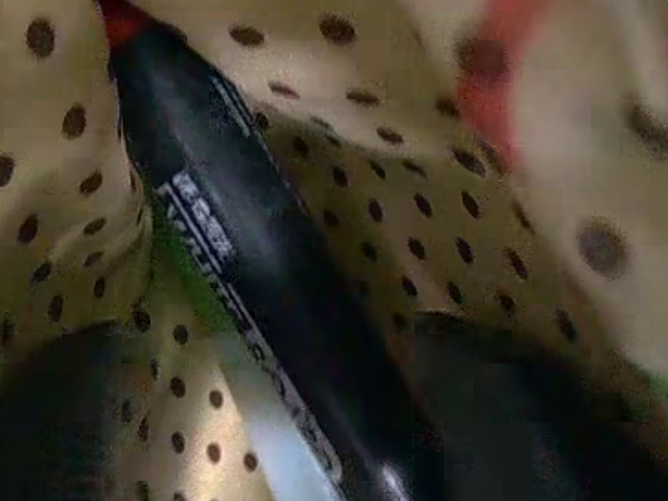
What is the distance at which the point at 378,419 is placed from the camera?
0.11 meters

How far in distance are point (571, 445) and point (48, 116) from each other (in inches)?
2.84

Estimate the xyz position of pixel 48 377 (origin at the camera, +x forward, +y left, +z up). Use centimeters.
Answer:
(7.4, 3.1, -1.4)

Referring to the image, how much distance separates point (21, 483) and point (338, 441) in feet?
0.19

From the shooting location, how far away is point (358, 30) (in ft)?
0.29

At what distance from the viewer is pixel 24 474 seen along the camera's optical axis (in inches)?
2.54

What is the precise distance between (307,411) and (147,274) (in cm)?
3.6

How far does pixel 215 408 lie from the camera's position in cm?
13.2

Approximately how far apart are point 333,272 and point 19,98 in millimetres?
52

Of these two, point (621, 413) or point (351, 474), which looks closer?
point (621, 413)

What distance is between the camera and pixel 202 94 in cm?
10.0

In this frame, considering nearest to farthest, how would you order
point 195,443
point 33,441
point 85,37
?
1. point 33,441
2. point 85,37
3. point 195,443

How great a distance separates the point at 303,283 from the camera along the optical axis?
0.357 feet

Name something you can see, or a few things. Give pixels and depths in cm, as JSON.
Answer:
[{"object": "marker", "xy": [278, 294], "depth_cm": 10.8}]

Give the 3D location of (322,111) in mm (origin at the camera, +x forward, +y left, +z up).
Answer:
(112, 2, 21)

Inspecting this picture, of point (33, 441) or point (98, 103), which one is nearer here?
point (33, 441)

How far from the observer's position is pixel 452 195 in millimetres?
111

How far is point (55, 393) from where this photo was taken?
73 mm
